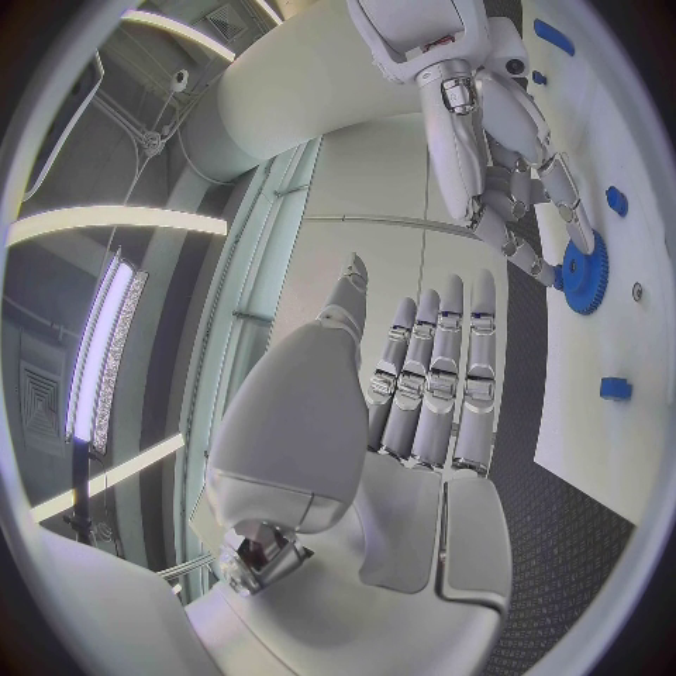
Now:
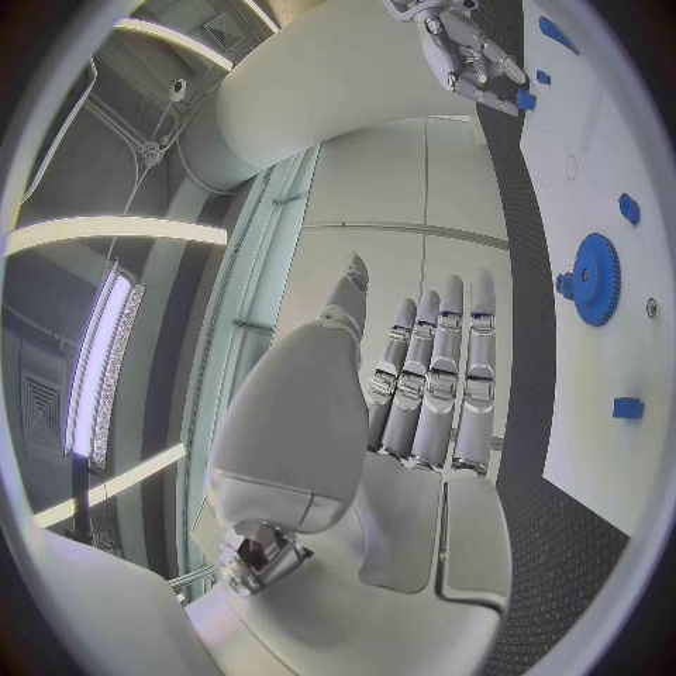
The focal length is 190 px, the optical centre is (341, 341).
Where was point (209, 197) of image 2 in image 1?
[209, 188]
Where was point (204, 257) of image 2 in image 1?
[204, 247]
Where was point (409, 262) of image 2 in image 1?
[408, 256]
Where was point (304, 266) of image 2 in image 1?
[304, 258]
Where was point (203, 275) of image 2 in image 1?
[203, 265]
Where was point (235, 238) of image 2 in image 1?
[235, 229]
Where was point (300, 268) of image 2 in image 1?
[300, 260]
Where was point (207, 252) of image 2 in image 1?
[207, 242]
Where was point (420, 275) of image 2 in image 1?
[419, 269]
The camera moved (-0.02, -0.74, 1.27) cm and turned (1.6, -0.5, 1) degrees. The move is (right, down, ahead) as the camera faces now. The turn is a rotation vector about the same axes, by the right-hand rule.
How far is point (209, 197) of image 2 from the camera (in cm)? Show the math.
Match in image 1: (209, 188)
Lens distortion: too large to triangulate
Depth ≈ 157.4 cm
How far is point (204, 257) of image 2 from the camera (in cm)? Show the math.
Match in image 1: (204, 247)
Lens distortion: too large to triangulate
Depth ≈ 160.3 cm
